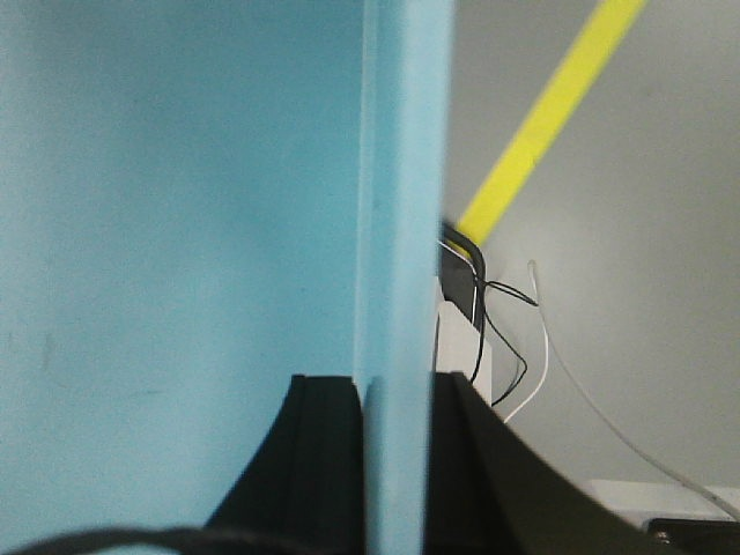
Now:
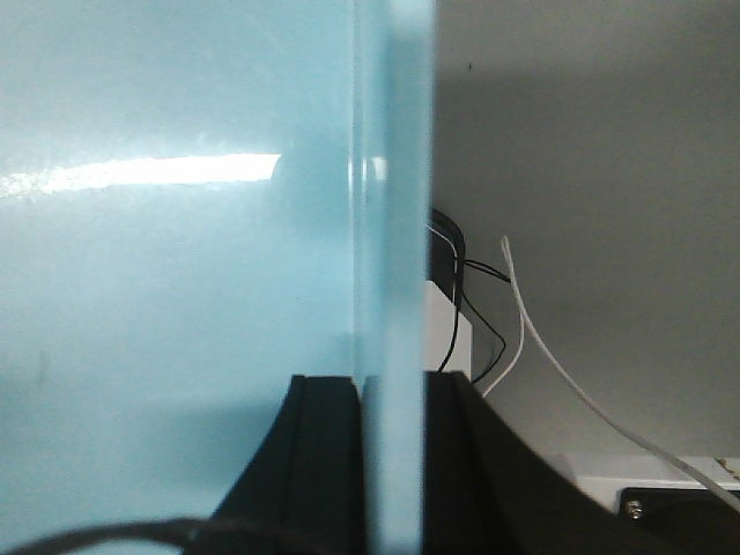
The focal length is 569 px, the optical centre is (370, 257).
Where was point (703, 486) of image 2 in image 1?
[732, 518]
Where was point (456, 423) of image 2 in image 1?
on the gripper
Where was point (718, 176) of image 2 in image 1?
out of view
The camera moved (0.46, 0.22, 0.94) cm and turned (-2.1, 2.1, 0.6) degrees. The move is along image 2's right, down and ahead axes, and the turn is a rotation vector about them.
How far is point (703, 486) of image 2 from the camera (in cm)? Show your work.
Match in image 1: (732, 518)
Lens distortion: small
Without the rotation = (732, 518) rotated by (2.1, -2.1, -0.6) degrees = (701, 484)
Shift in x = 701 − 703 = -2 px, too small to triangulate
Depth ≈ 45.1 cm
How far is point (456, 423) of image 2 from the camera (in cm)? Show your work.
Match in image 1: it moves with the camera, so can't triangulate
Depth ≈ 9.2 cm
